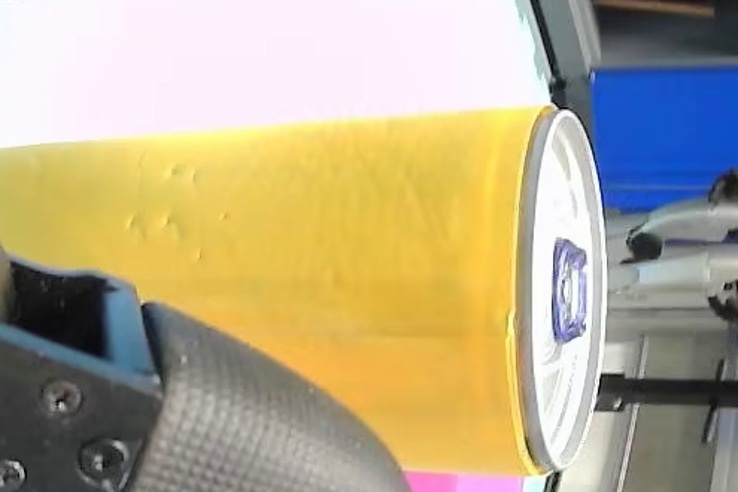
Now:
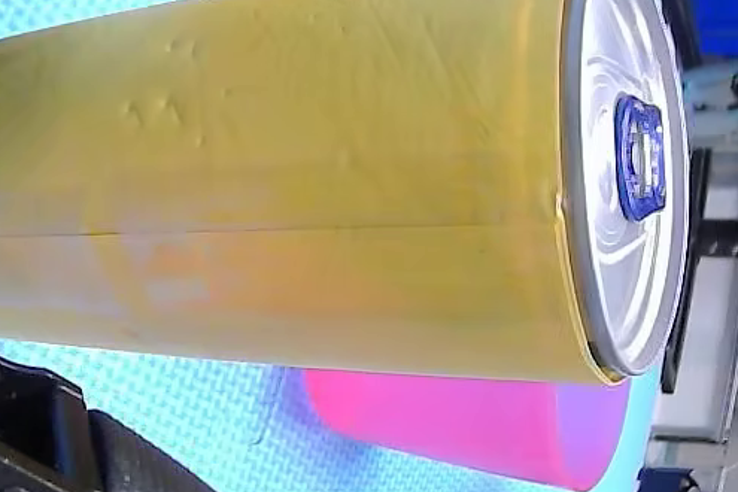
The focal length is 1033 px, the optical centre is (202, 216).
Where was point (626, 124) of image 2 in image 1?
[562, 263]
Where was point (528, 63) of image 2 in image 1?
[492, 208]
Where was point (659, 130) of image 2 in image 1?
[585, 269]
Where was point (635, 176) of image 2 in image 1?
[565, 306]
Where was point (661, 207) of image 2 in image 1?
[581, 334]
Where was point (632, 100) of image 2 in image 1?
[567, 243]
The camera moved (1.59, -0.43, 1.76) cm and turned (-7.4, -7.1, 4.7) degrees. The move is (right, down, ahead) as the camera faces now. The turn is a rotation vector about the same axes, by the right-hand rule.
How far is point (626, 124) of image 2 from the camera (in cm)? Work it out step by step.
Match in image 1: (562, 263)
Lens distortion: too large to triangulate
Depth ≈ 10.2 cm
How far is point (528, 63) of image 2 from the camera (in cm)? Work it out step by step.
Match in image 1: (492, 208)
Lens distortion: too large to triangulate
Depth ≈ 9.1 cm
